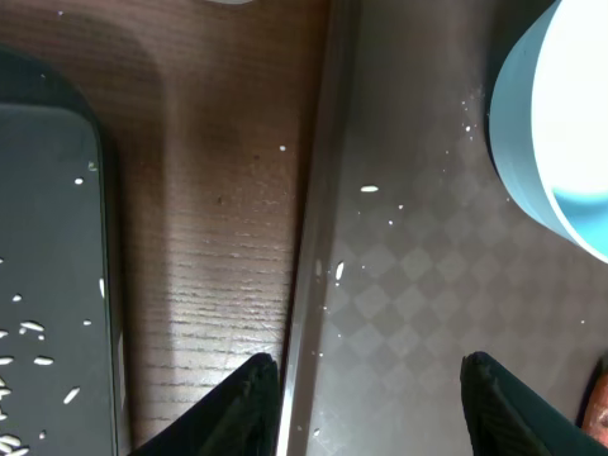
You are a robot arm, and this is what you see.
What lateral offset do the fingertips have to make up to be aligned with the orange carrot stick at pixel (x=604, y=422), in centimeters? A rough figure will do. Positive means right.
12
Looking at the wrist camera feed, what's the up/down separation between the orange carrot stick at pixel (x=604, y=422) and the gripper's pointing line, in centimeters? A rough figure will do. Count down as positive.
10
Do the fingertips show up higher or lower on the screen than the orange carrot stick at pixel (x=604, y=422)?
higher
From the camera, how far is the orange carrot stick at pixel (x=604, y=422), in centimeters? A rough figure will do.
20
